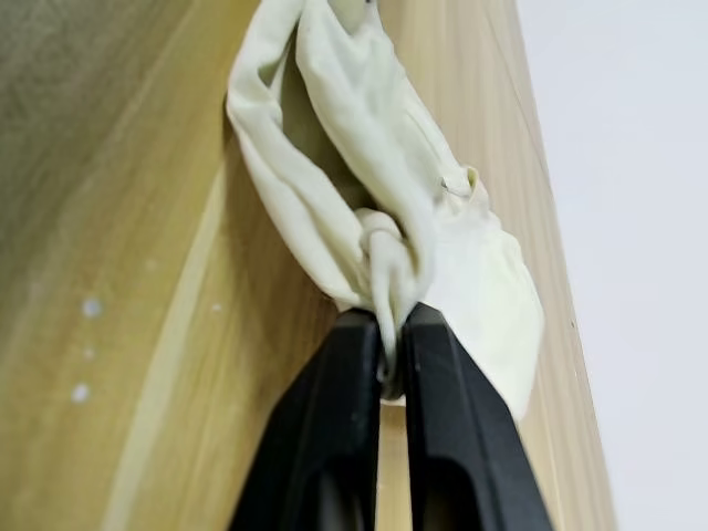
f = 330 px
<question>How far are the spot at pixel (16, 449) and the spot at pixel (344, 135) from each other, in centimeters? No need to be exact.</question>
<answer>13 centimeters</answer>
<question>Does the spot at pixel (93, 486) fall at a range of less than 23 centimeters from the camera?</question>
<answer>yes</answer>
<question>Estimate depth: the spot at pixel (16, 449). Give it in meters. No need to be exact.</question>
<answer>0.09 meters</answer>
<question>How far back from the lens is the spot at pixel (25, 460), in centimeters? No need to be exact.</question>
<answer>9 centimeters</answer>
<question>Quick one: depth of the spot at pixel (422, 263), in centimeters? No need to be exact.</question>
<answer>9 centimeters</answer>
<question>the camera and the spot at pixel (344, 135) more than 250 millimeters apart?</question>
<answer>no</answer>
